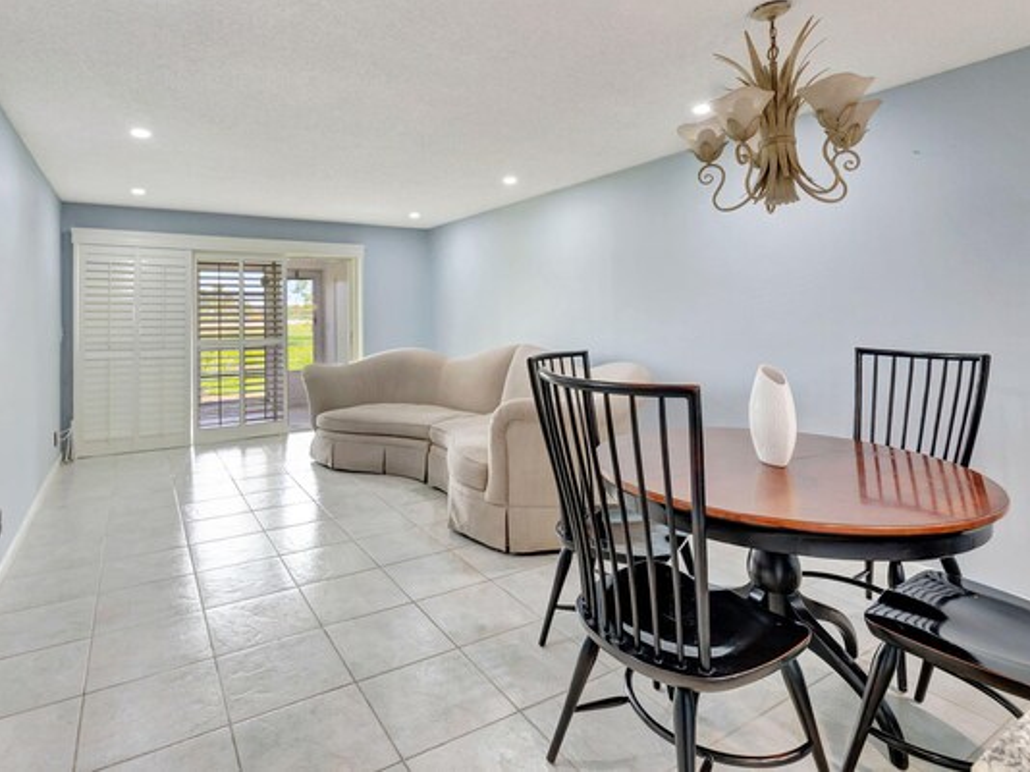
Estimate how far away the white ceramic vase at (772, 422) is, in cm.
179.8
